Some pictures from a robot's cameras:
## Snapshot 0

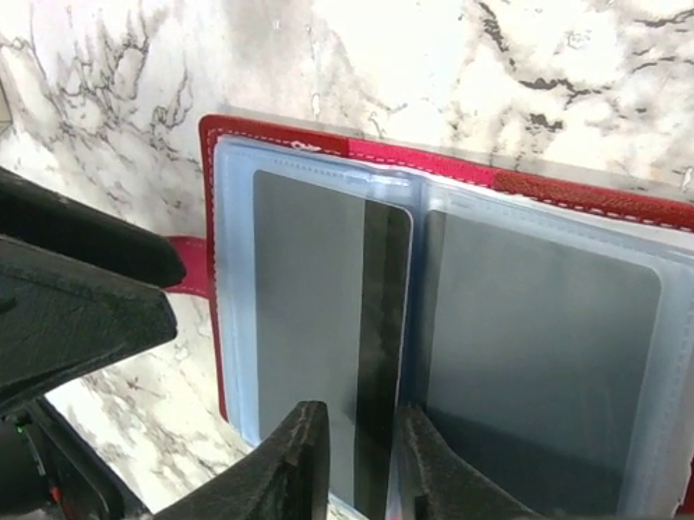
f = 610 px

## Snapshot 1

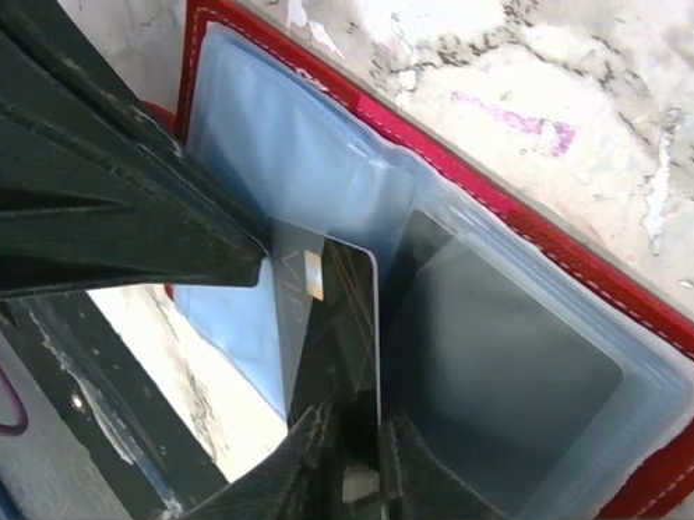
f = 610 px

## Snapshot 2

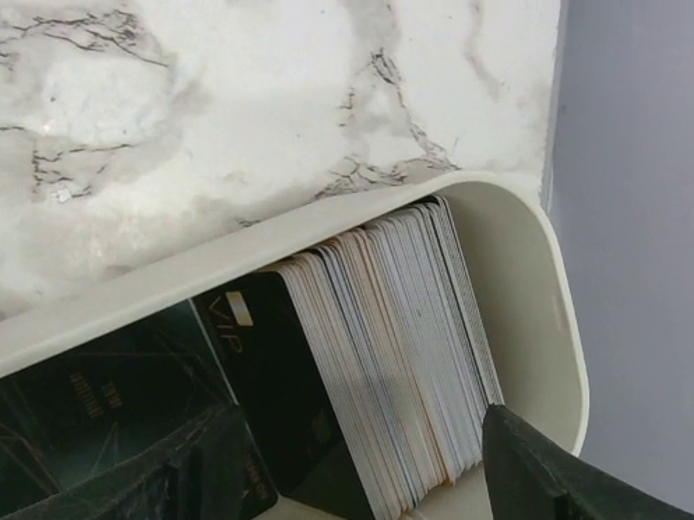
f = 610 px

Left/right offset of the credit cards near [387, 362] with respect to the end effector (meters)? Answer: 0.006 m right
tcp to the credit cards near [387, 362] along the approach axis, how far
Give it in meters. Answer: About 0.026 m
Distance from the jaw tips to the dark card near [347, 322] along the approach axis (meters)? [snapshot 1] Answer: About 0.014 m
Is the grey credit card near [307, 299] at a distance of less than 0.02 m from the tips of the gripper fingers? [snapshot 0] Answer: Nope
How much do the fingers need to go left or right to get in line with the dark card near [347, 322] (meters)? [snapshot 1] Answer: 0.003 m left
